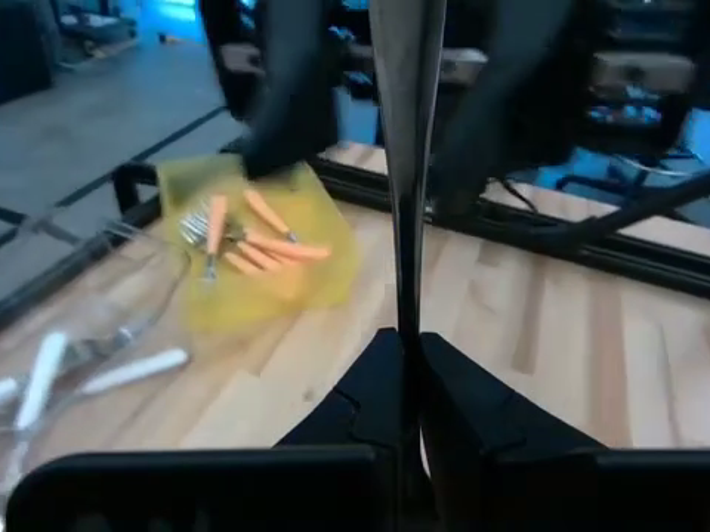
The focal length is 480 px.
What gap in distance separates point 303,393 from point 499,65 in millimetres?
357

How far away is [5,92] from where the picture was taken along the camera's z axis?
112.68 inches

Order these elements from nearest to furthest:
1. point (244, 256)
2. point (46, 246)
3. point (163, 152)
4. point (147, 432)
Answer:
1. point (147, 432)
2. point (244, 256)
3. point (46, 246)
4. point (163, 152)

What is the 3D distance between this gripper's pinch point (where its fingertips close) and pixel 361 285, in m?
0.45

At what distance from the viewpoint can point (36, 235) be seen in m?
1.95

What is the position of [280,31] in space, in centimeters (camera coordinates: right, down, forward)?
(-2.5, -7.9, 16.2)

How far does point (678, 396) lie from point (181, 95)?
11.057 feet

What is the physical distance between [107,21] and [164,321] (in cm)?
430.4

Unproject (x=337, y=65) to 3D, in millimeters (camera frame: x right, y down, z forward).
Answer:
(-6, -73, 176)

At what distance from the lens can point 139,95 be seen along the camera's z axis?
124.09 inches

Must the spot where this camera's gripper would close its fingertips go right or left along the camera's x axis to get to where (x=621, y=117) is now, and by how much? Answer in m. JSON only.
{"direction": "right", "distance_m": 0.079}

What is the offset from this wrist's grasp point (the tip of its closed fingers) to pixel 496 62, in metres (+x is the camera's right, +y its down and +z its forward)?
(0.027, -0.077, 0.025)

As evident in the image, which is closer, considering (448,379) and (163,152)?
(448,379)

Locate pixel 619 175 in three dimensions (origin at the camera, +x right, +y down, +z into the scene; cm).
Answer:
(142.5, -49.1, 254.4)

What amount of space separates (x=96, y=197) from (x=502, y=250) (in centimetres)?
211.4

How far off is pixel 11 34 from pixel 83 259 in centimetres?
310.6

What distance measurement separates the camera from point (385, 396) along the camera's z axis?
7.3 centimetres

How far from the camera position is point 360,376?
0.08 m

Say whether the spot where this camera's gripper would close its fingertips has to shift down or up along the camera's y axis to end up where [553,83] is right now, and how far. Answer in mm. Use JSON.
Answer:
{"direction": "up", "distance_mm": 78}

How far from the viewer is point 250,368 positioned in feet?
1.49

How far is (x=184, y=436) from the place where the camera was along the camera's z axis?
0.39 metres

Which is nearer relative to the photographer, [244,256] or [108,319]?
[108,319]

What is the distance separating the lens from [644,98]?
0.15 m

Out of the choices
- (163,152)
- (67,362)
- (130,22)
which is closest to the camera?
(67,362)

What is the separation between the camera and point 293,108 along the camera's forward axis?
14.6 cm

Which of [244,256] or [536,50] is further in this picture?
[244,256]

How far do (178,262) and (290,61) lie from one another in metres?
0.45
